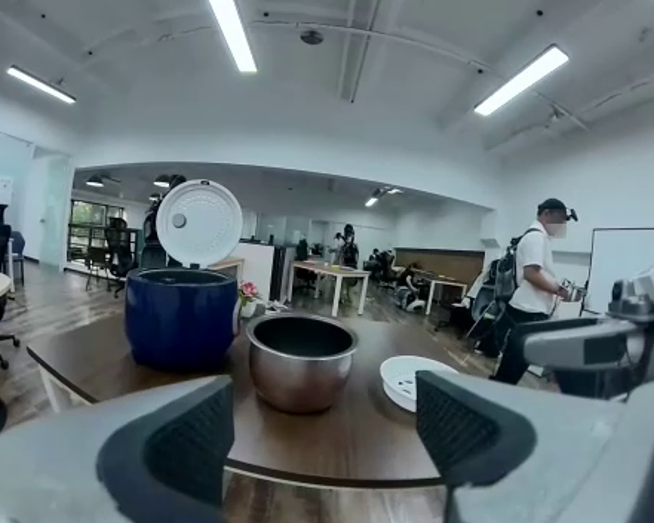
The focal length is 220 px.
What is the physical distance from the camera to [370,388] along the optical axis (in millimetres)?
481

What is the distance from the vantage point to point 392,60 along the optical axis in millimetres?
2126

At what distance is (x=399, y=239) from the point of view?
5.391 metres

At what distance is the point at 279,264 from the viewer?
3.217m

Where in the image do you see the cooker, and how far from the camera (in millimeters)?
[183, 316], 401 millimeters

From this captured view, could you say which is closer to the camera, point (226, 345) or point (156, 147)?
point (226, 345)

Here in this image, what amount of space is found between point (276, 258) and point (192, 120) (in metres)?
2.658

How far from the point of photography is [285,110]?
2976 millimetres

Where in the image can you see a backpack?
(506, 274)

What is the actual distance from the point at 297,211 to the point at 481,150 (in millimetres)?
3942

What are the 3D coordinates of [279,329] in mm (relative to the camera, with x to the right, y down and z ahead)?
(-114, 164, 516)

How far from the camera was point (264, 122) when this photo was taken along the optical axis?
9.820 ft

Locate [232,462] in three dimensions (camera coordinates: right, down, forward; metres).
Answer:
(-0.136, 0.289, 0.240)

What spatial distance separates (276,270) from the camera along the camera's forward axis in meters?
3.195

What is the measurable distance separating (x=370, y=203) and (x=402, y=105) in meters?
2.467

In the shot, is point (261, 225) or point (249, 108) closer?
point (249, 108)

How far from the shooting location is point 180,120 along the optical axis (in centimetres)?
290.8

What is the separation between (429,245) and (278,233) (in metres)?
3.732

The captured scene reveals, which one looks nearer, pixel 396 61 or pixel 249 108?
pixel 396 61
